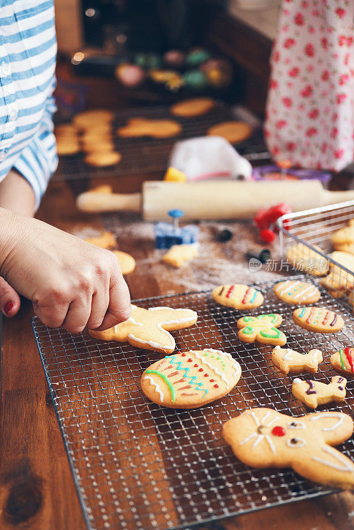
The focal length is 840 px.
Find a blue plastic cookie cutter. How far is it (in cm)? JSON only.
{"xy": [175, 232], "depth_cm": 88.3}
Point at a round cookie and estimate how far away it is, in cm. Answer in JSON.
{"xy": [190, 379], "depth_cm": 67.8}
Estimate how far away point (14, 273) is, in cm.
63.0
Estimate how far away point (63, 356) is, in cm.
70.9
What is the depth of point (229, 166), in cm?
99.2
